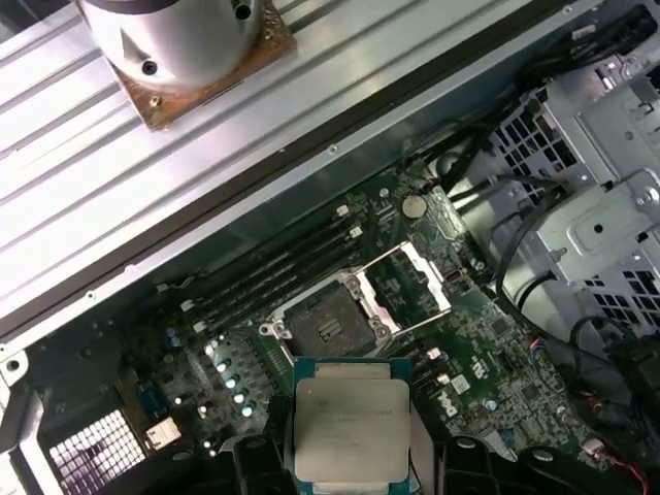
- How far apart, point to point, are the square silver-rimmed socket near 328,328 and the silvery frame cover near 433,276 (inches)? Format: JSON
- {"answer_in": 3.9}
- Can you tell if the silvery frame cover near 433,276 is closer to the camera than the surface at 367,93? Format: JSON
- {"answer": true}
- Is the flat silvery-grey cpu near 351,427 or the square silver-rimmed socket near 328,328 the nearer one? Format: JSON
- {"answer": "flat silvery-grey cpu"}
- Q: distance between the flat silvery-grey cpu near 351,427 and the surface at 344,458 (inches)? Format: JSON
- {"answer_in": 0.4}
